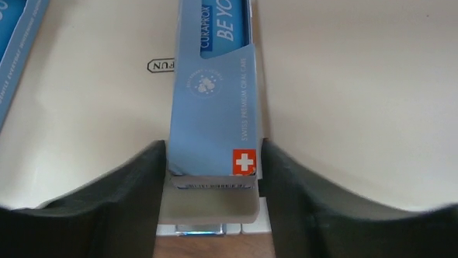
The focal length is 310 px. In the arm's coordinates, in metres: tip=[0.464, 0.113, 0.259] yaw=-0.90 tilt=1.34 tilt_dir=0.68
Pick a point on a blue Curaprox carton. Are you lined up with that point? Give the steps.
Blue Curaprox carton: pixel (215, 127)
Where the gripper would land if lowered vertically: (212, 146)
Offset right in the image ~ 0.002 m
Offset up in the image ~ 0.001 m
Image right, in the arm's axes = (cos(yaw), sin(yaw)) = (cos(-0.90), sin(-0.90)) = (0.622, -0.783)
Image up, in the arm's axes = (-sin(yaw), cos(yaw)) = (0.783, 0.622)
Move = offset right * image right + offset up * image up = 0.002 * (0.622, -0.783) + 0.001 * (0.783, 0.622) = (0.002, -0.001) m
Goal = tip + move = (0.464, 0.113) + (0.002, -0.001) = (0.466, 0.112) m
Distance to move = sqrt(0.002**2 + (-0.001)**2) = 0.002 m
Lined up (within 0.02 m)? 0.002 < 0.02, so yes
